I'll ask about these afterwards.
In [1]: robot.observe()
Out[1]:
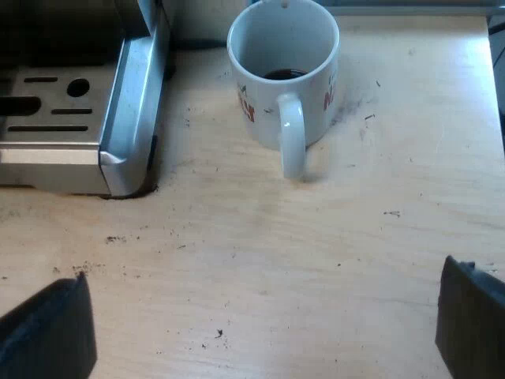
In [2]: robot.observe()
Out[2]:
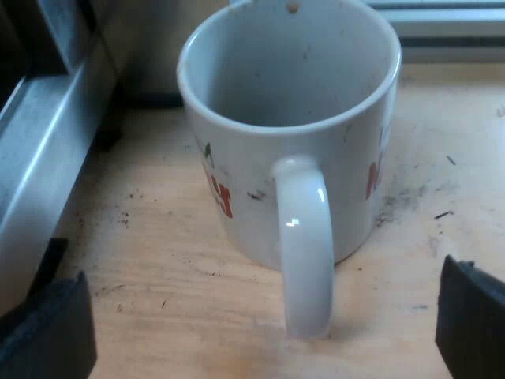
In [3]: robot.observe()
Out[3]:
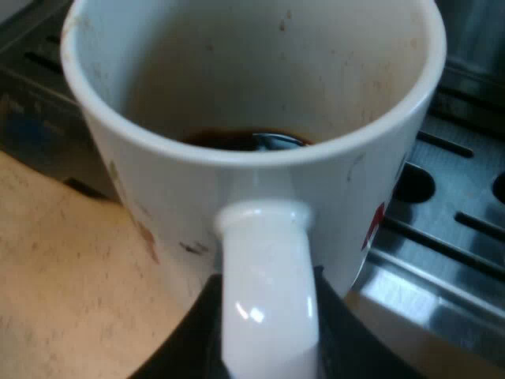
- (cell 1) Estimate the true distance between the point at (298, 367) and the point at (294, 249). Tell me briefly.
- Best guess: 8.9 cm.
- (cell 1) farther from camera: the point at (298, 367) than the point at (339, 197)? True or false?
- False.
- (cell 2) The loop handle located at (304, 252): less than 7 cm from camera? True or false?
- False.
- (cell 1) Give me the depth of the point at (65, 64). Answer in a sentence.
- That's 42.1 cm.
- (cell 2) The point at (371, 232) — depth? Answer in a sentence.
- It's about 24.5 cm away.
